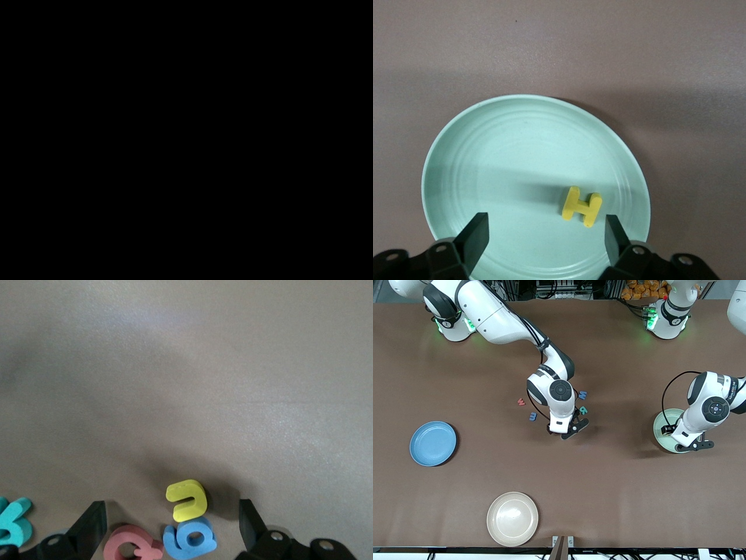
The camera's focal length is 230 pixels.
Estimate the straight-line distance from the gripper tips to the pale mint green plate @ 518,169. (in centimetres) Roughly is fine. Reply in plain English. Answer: Straight-line range from the fingertips to the pale mint green plate @ 518,169: 7 cm.
